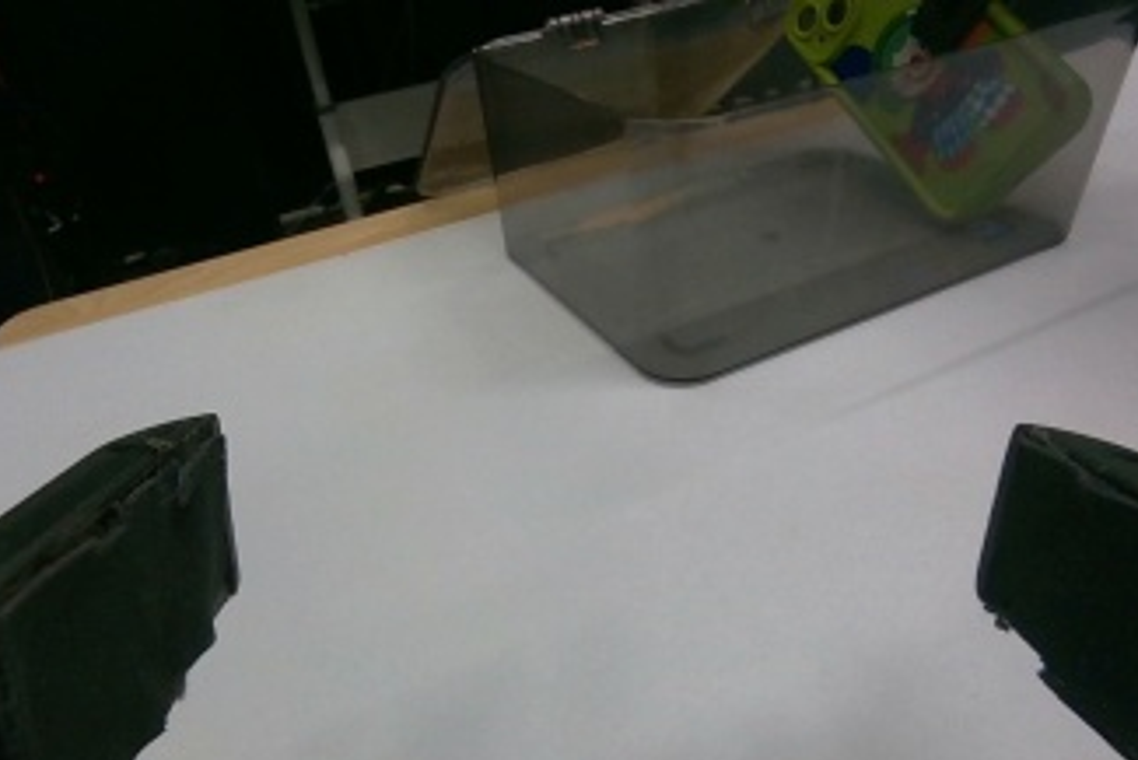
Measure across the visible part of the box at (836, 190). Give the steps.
Actual span ≈ 25.3 cm
Endpoints: (498, 190), (1080, 190)
Apparent span = 1080 − 498 = 582 px
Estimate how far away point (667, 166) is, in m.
0.240
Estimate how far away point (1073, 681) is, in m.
0.077
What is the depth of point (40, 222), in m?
1.383
